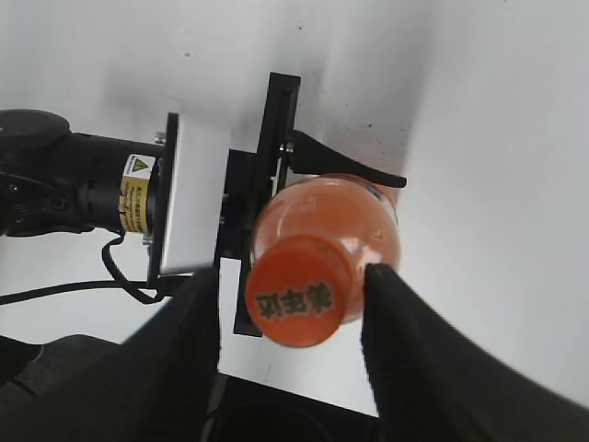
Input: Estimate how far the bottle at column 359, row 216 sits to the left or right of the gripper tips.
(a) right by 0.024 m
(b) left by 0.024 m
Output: a
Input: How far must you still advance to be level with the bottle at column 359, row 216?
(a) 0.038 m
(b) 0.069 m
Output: a
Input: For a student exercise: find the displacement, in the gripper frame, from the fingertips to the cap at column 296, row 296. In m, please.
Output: Right by 0.001 m, up by 0.002 m and back by 0.002 m.
